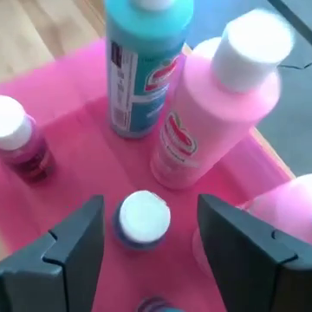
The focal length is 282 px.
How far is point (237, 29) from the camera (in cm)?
11.5
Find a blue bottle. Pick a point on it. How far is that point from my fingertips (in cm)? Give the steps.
Where the fingertips would meet: at (156, 203), depth ≈ 10.9 cm
Blue bottle: at (142, 219), depth ≈ 14.6 cm
Forward = object depth − fingertip depth = 14.6 − 10.9 = 3.7 cm
Right of the fingertips ≈ -0.4 cm
Down from the fingertips ≈ 1.5 cm
Total distance = √(forward² + right² + down²) = √(3.7² + (-0.4)² + 1.5²) = 4.0 cm
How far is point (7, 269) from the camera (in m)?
0.035
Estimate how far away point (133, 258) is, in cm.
23.4
